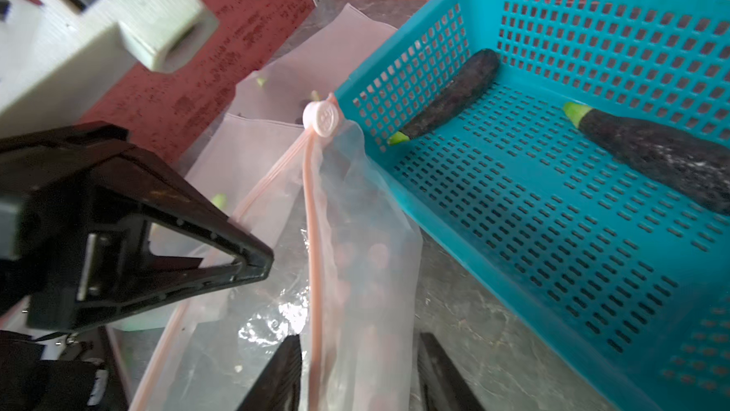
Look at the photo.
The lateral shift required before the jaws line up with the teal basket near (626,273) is 21.2 centimeters right.
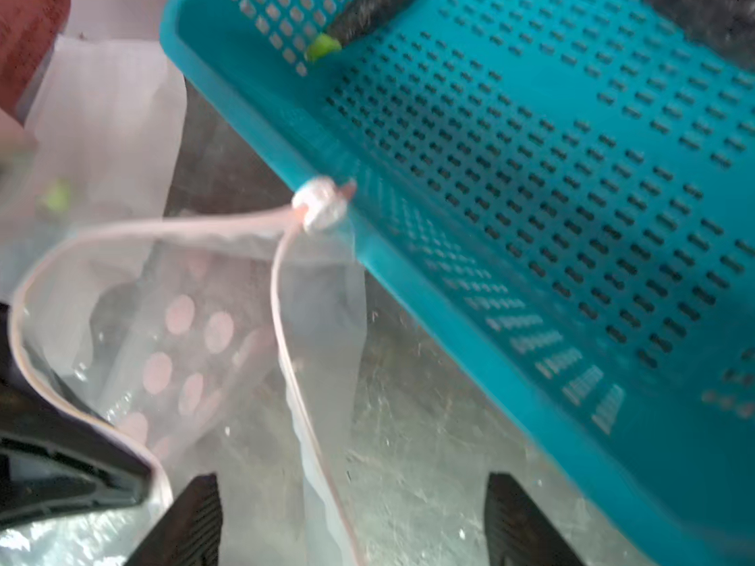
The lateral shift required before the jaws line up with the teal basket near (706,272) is 16.2 centimeters right.
